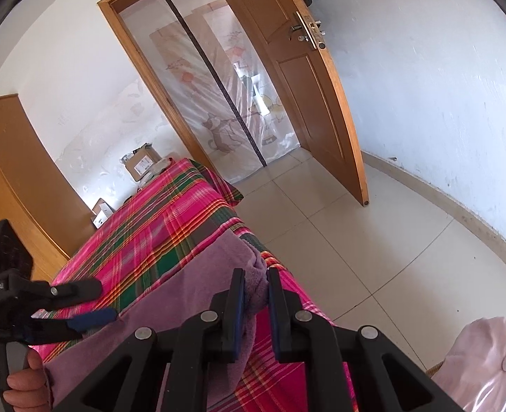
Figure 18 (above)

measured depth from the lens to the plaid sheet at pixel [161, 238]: 305 millimeters
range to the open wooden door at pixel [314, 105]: 1037 millimeters
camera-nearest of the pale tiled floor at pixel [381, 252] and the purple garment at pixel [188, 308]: the purple garment
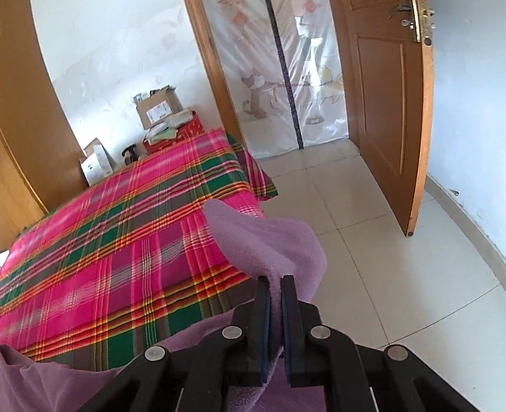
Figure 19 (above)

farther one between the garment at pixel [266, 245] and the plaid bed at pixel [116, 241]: the plaid bed
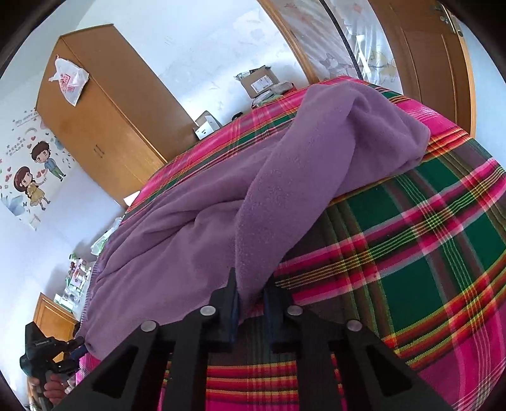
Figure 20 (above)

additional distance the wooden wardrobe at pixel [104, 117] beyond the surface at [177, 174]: 368 millimeters
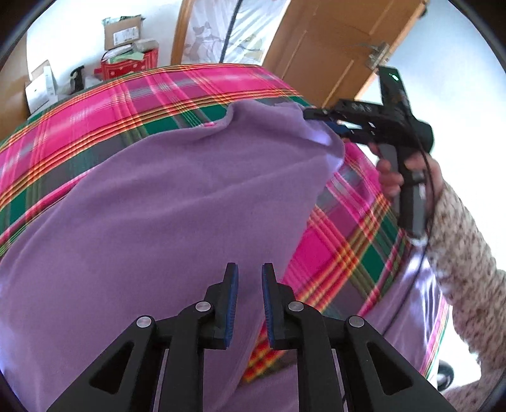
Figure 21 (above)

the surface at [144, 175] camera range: 146 millimeters
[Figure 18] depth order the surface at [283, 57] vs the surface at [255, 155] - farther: the surface at [255, 155]
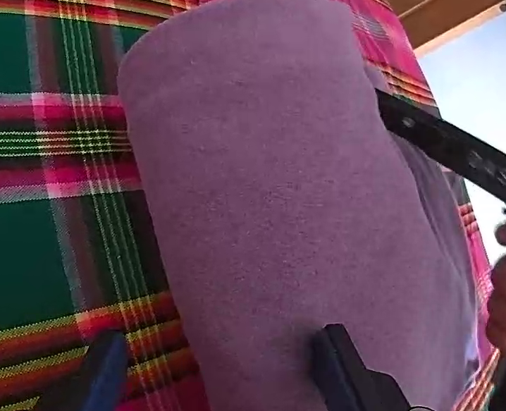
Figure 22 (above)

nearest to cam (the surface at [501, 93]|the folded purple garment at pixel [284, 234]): the folded purple garment at pixel [284, 234]
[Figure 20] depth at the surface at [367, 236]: 120 millimeters
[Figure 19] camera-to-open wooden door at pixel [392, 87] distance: 791 millimeters
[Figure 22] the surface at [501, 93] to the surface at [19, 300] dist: 1426 millimeters
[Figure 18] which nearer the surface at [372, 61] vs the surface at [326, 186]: the surface at [372, 61]
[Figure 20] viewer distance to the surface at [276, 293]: 93 millimeters
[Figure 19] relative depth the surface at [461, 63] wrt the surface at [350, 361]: 521 millimeters
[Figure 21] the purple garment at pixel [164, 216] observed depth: 139 millimeters
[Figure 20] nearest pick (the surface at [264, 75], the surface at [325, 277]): the surface at [325, 277]
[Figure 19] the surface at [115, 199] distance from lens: 436 millimeters
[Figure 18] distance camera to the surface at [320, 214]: 1190 millimeters
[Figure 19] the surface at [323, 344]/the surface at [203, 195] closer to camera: the surface at [323, 344]
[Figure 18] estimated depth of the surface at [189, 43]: 1265 millimeters
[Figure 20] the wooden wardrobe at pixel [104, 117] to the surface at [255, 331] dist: 1376 millimeters
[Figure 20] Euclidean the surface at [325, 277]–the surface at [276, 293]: 45 millimeters
